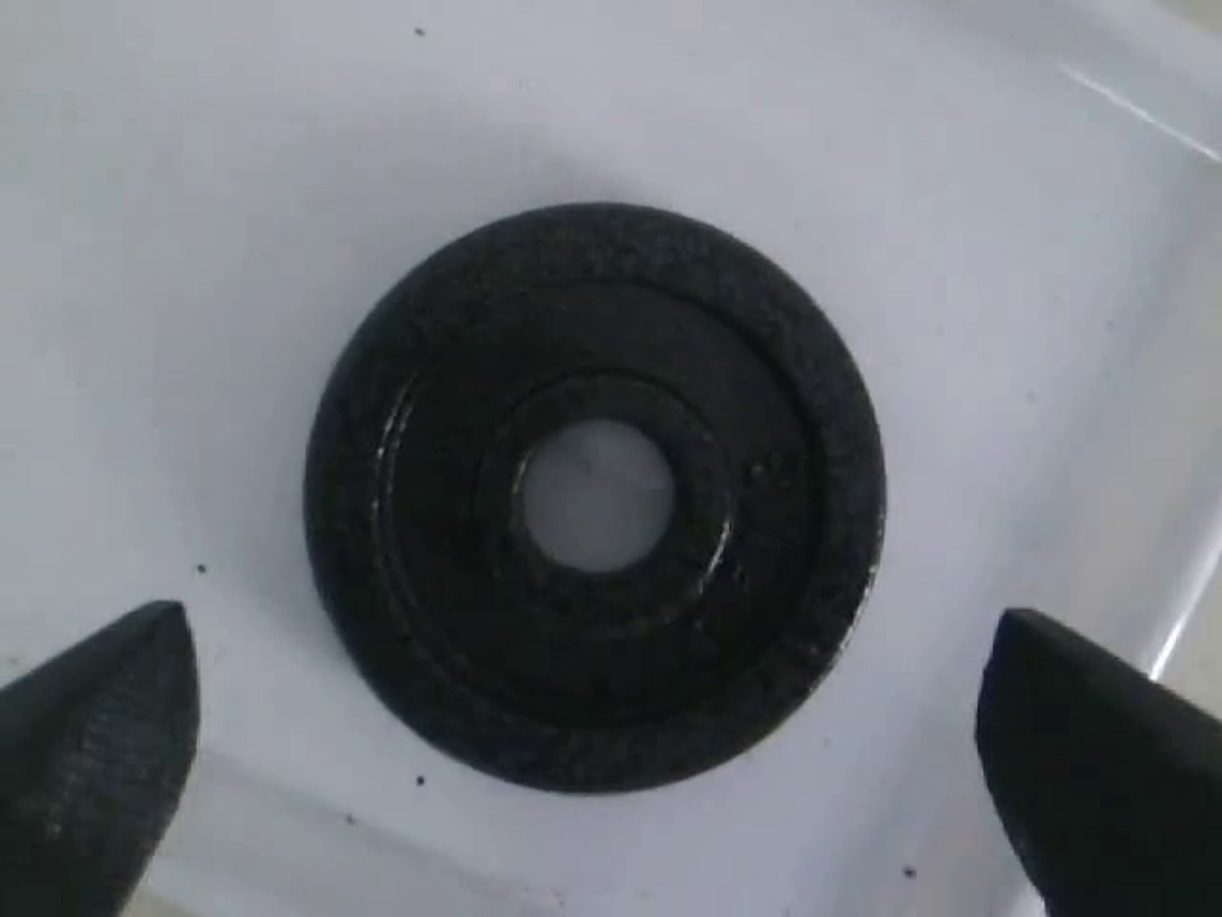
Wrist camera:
**Estimate, in the real 3D scene, the distance from the white tray seen at (230, 172) to the black plate seen at (594, 493). (in centimetres) Reply in plain English.**
distance from the white tray to the black plate is roughly 8.1 centimeters

**How wide is the black plate from the gripper's point of view in centimetres? Reply in plain English.**
The true width of the black plate is 9.2 centimeters.

**At what distance from the camera does the white tray appear in centimetres? Reply in plain English.**
In camera coordinates, the white tray has a depth of 15.7 centimeters.

